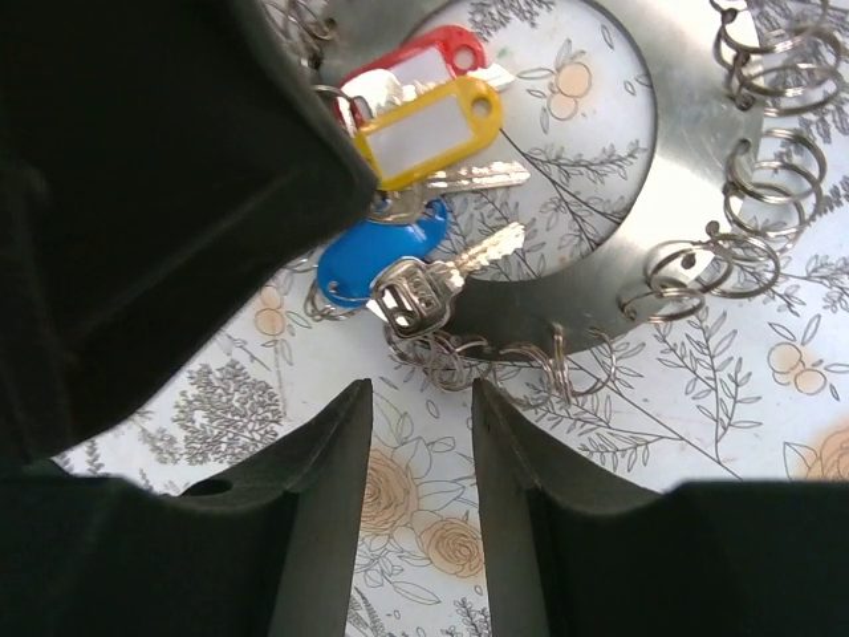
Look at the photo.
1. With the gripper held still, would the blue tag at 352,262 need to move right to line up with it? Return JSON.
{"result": true}
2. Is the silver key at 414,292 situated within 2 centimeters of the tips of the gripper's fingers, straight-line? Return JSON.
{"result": false}
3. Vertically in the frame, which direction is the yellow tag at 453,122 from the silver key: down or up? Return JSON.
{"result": "up"}
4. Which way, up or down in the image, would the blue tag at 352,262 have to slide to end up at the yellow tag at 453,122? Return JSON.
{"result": "up"}
